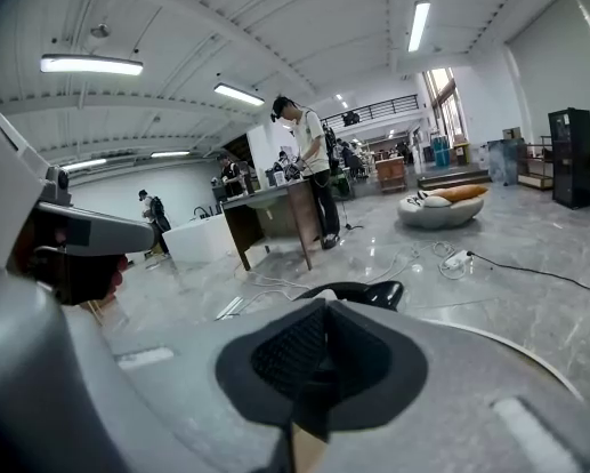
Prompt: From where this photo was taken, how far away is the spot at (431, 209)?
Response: 1.23 m.

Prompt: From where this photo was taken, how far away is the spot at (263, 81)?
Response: 2.57 m.

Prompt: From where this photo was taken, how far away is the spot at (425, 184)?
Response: 2.71 m.

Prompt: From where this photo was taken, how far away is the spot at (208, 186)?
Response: 6.13 m.

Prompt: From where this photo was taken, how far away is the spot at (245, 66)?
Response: 2.03 m.

